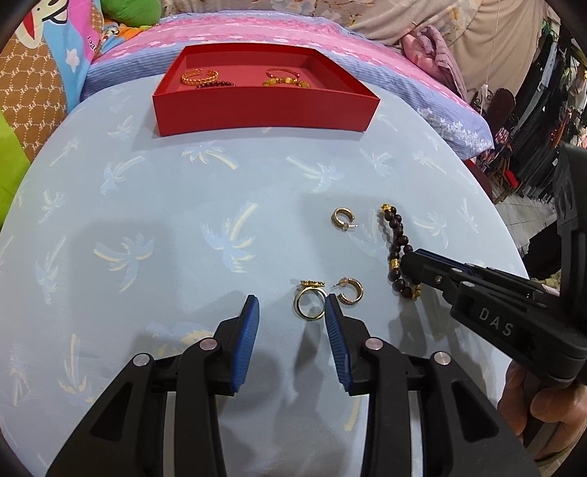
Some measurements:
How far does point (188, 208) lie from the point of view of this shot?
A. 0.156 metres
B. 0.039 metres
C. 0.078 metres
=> A.
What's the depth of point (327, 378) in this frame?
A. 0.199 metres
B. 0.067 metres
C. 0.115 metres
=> C.
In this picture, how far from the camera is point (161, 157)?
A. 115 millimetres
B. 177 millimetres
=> B.
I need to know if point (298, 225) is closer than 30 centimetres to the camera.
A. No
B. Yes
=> B.
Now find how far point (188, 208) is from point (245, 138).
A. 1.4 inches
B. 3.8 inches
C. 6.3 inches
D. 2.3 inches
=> B.
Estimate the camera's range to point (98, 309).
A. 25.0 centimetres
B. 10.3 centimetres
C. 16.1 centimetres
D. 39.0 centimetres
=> B.
